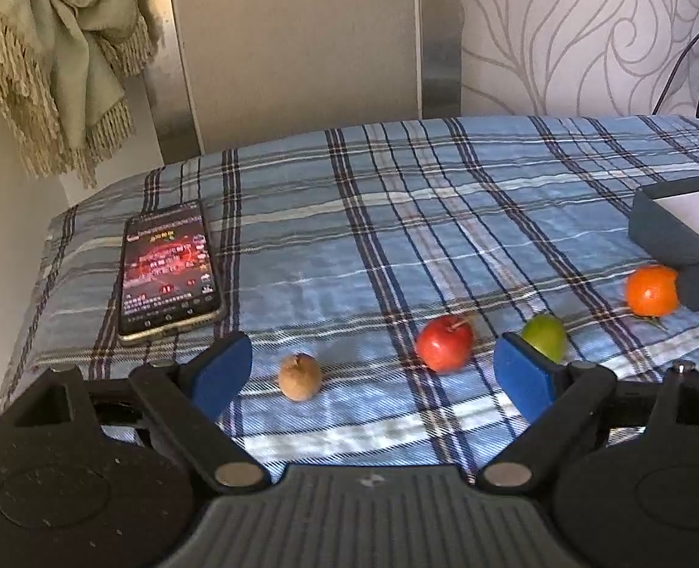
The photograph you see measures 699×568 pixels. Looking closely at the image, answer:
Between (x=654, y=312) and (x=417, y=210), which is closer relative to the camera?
(x=654, y=312)

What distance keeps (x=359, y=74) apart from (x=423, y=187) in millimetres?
208

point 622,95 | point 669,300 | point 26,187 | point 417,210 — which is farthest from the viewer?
point 622,95

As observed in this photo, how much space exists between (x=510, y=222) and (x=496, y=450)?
20.4 cm

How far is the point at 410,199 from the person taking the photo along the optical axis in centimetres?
38.3

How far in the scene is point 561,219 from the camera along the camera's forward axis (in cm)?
34.3

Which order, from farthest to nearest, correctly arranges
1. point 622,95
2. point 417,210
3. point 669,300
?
point 622,95
point 417,210
point 669,300

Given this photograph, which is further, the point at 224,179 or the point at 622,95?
the point at 622,95

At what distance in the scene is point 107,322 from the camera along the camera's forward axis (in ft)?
0.951

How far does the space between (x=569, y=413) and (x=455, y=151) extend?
0.395 m

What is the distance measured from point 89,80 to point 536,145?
1.582 feet

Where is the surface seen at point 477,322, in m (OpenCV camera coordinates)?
(0.077, 0.024, 0.268)

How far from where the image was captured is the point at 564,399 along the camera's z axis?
8.1 centimetres

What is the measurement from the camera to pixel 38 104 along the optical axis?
0.321 meters

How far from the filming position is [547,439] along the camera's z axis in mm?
68

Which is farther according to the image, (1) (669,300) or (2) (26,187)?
(2) (26,187)

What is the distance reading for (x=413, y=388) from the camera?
236 mm

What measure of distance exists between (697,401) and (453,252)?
0.258 m

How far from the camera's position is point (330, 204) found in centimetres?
38.6

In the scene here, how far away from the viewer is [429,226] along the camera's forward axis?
0.350m

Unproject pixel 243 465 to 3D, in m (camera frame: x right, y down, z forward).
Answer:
(-0.017, 0.030, 0.069)

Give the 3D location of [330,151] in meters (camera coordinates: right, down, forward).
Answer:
(-0.020, -0.129, 0.430)

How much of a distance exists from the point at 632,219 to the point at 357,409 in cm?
26.0
